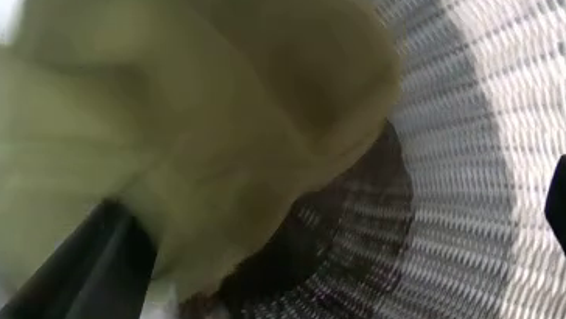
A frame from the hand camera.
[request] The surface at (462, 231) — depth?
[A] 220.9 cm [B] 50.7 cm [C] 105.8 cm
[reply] B
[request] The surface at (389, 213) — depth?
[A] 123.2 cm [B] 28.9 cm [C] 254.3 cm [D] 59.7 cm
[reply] D
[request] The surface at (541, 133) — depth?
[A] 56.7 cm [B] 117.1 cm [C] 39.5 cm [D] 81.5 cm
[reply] C
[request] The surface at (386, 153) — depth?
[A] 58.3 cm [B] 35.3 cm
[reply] A
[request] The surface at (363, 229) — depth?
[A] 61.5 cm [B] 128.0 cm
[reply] A
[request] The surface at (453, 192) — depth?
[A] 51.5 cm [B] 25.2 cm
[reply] A
